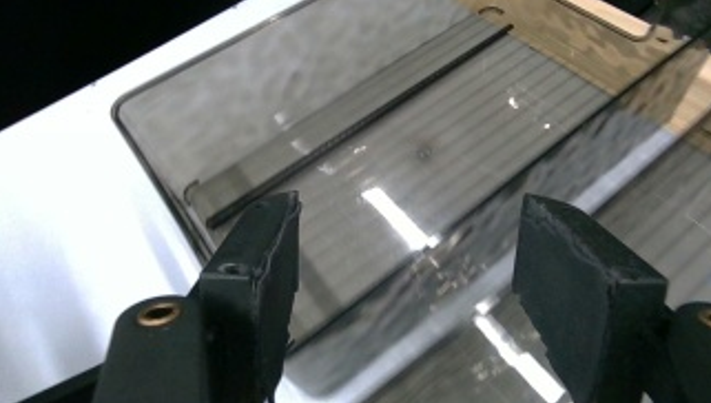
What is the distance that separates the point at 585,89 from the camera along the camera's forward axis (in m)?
0.294

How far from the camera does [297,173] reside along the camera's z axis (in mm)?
292

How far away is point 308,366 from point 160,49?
308 millimetres

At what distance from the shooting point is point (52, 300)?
27.1 cm

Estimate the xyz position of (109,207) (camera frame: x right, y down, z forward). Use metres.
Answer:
(-0.153, 0.003, 0.301)

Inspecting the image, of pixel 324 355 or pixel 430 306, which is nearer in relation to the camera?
pixel 324 355

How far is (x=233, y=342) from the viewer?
0.070 meters

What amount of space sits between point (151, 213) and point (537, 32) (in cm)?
27.9

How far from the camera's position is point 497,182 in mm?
267

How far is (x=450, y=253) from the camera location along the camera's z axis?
0.185 m

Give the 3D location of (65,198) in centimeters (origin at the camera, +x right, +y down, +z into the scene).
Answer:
(-18.7, -0.2, 31.1)

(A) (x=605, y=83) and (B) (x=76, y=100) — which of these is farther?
(B) (x=76, y=100)

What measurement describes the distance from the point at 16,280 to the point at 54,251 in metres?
0.025

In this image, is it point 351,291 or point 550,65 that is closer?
point 351,291

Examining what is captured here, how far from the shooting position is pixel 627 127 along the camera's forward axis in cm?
23.1

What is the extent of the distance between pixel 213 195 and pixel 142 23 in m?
0.332

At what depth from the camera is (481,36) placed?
33.3cm

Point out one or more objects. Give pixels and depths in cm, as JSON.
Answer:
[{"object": "long thin black stick", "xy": [357, 127], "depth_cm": 30.4}]
